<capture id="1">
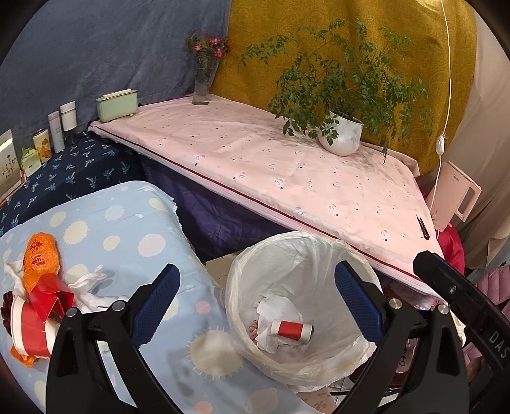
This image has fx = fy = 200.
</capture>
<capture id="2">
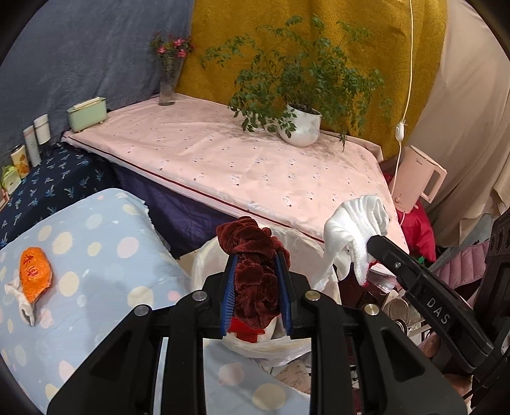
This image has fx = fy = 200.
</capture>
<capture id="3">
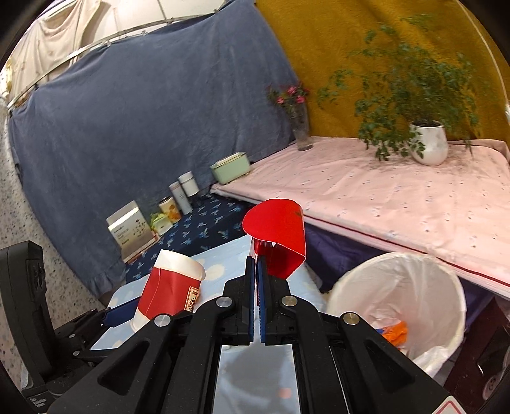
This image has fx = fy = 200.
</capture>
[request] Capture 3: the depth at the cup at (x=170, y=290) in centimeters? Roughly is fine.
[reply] About 14 centimetres
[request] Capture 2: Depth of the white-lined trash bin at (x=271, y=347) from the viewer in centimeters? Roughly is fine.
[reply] About 22 centimetres
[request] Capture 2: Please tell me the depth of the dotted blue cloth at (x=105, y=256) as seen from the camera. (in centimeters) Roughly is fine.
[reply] About 28 centimetres
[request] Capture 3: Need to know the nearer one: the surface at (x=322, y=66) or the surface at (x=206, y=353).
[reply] The surface at (x=206, y=353)
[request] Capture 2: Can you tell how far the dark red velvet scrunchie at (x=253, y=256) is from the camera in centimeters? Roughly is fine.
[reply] About 12 centimetres
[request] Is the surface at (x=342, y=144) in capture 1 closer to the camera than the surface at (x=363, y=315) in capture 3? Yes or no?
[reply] No
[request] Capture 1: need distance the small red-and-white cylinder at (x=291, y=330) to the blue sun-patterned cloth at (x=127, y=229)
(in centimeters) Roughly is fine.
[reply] About 39 centimetres
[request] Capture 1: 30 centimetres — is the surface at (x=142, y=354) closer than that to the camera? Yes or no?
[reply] Yes
